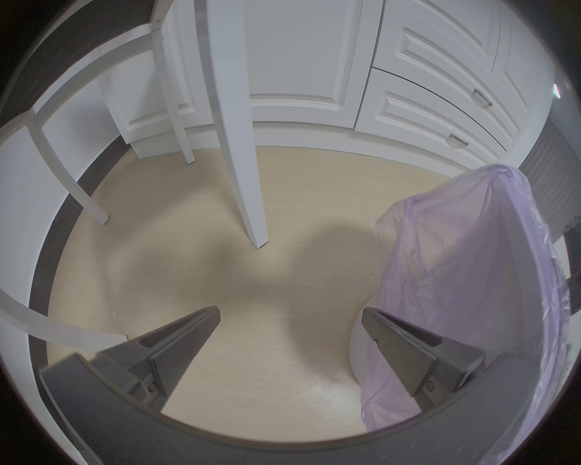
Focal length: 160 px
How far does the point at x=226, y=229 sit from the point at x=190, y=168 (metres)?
0.27 metres
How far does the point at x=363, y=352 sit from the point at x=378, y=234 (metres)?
0.23 metres
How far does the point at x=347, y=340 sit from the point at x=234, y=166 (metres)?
0.27 metres
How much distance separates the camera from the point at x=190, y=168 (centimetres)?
40 centimetres
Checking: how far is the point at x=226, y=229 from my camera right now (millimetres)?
295 millimetres
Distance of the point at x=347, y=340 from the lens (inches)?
8 inches
